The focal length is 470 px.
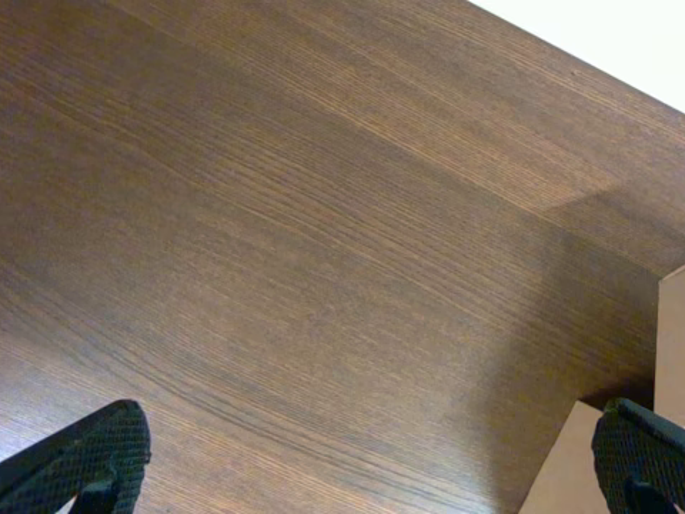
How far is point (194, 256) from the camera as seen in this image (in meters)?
0.39

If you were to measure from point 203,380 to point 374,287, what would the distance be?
0.16 metres

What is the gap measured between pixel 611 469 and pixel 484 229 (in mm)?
331

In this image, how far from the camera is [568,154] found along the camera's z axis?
16.00 inches

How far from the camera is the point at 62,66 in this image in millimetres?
402

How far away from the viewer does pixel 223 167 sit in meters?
0.40

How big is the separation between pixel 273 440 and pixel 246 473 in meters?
0.03

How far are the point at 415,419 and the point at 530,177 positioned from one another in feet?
0.77

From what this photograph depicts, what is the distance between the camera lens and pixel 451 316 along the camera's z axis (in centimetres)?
39.6

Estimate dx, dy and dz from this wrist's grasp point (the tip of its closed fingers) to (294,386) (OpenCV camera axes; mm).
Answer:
(-46, 73, 294)

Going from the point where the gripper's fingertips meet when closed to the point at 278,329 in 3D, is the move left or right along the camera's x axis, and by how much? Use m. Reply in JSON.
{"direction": "left", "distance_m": 0.059}

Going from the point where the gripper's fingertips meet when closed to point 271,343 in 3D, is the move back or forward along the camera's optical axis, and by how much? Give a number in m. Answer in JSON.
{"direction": "forward", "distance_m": 0.296}

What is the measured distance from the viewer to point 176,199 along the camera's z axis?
0.40 meters

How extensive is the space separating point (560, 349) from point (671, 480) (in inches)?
14.21

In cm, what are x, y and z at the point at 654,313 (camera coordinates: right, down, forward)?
(28.6, 5.2, 40.0)

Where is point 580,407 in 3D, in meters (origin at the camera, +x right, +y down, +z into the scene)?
(0.210, 0.133, 0.391)

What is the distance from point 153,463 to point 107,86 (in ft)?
1.02

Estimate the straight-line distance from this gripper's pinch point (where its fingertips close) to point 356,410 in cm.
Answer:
30.9

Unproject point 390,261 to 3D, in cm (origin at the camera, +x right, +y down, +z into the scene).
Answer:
(4.2, 0.4, 39.7)

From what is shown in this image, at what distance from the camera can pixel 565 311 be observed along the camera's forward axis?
15.67 inches

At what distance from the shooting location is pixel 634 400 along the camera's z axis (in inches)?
15.55

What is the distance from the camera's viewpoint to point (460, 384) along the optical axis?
0.39 meters
